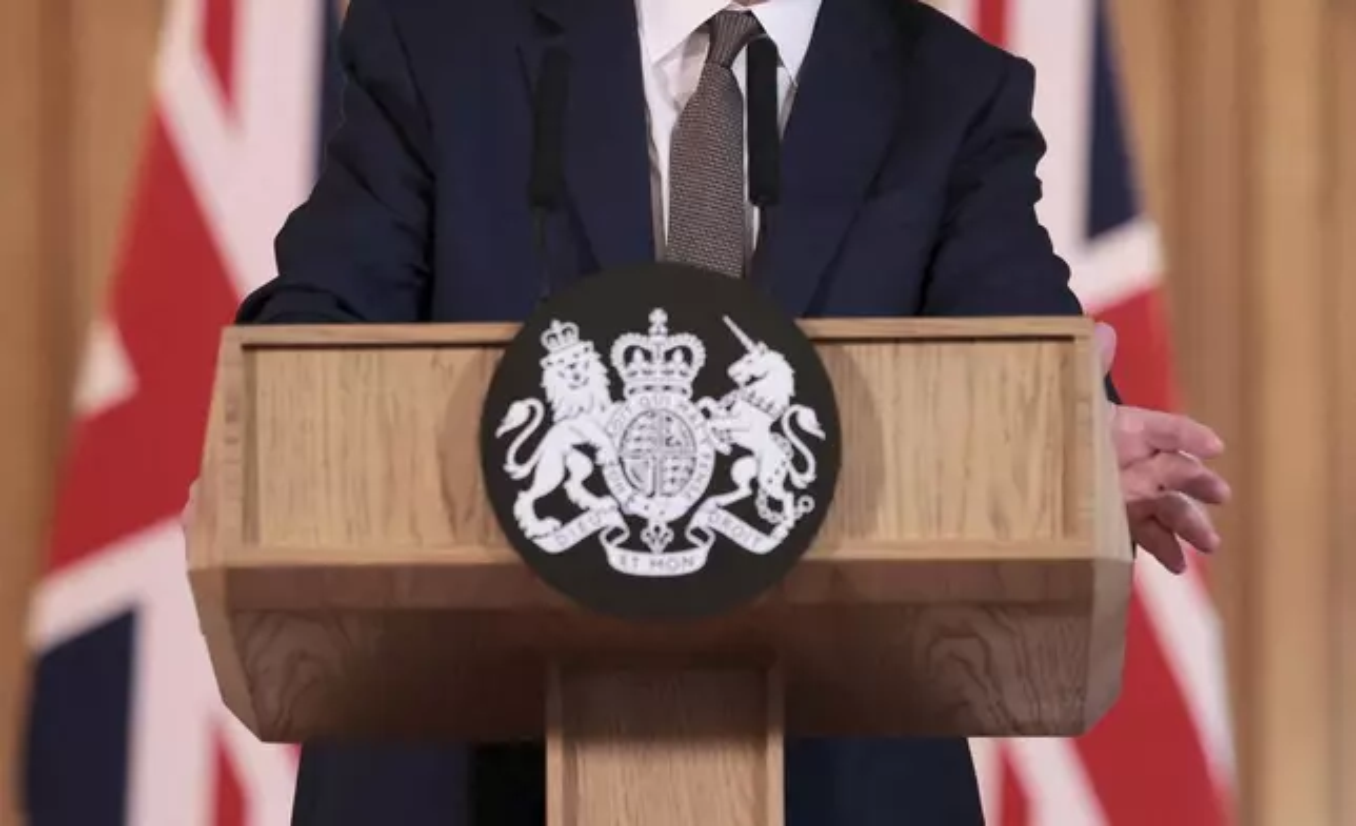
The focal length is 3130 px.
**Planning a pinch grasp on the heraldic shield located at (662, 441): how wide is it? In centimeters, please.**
approx. 24.5 centimeters

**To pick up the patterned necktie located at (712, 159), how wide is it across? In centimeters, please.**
approx. 6.6 centimeters

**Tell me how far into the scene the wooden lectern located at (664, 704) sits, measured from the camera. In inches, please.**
approx. 90.6 inches

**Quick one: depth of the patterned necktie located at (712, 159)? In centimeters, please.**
approx. 288.0 centimeters

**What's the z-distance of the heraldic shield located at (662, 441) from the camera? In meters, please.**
approx. 2.136 meters

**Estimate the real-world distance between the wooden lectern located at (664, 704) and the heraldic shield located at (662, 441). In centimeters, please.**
approx. 25.6 centimeters

